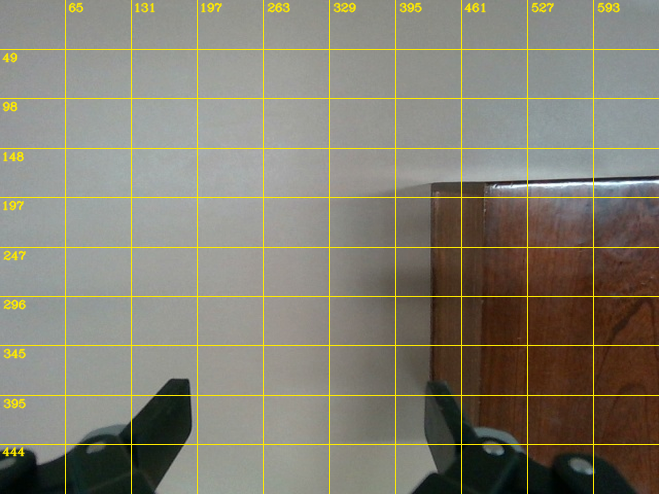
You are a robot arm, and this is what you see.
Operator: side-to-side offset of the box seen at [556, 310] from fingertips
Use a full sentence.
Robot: Taken left-right from the claw, the box seen at [556, 310] is located 22.6cm to the right.
